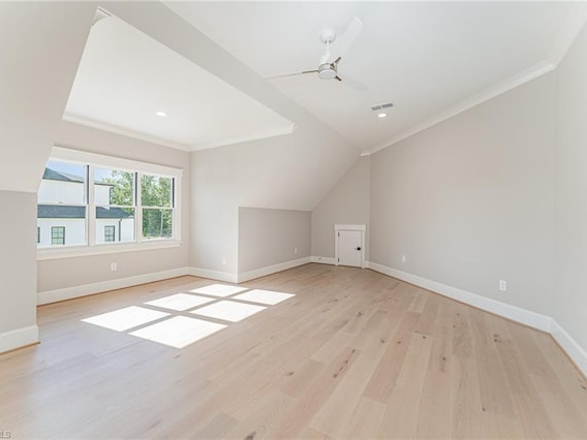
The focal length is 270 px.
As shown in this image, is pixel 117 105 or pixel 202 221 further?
pixel 202 221

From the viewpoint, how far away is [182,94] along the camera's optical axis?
292cm

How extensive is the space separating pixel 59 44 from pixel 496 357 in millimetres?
3952

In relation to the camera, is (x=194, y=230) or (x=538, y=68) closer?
(x=538, y=68)

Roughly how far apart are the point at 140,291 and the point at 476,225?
4.91 m

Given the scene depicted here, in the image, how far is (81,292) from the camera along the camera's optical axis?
3.81 metres

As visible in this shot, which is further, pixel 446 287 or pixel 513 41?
pixel 446 287

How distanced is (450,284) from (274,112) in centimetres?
346

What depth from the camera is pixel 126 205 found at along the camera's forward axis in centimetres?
447

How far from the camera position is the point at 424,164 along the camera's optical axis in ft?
14.4

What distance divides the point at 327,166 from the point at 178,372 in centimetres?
447

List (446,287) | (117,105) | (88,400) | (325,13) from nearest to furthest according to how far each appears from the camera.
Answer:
1. (88,400)
2. (325,13)
3. (117,105)
4. (446,287)

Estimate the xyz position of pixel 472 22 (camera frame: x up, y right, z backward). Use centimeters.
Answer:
(158, 143, -210)

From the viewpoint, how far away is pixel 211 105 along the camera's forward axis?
3221mm

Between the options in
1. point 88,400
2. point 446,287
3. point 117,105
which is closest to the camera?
point 88,400

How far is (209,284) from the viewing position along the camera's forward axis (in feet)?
15.1

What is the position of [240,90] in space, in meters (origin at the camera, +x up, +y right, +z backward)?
(1.37, -0.56, -2.81)

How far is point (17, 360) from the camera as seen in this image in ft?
7.09

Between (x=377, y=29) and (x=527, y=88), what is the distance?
6.56 ft

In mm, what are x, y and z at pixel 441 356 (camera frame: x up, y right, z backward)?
(-1165, 1262, -2249)

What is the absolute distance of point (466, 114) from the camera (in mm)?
3578

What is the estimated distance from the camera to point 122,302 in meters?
3.62

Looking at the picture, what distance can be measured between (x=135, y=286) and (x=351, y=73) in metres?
4.45
